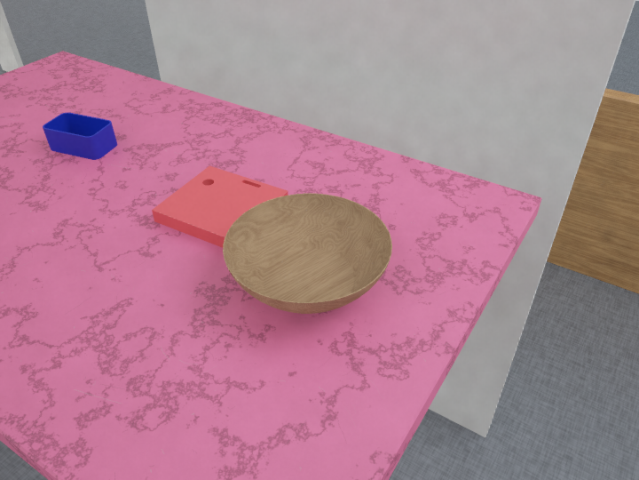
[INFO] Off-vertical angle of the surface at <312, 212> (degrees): 32 deg
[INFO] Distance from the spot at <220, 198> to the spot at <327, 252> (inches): 5.9in
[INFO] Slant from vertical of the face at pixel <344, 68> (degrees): 0 deg
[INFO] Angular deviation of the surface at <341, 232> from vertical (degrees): 41 deg
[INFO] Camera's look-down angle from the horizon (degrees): 40 deg
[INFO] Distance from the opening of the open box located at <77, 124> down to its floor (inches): 1.3in
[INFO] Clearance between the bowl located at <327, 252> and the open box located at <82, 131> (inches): 11.7in
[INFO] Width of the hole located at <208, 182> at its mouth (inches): 0.6in
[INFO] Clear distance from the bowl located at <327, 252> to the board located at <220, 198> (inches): 0.8in
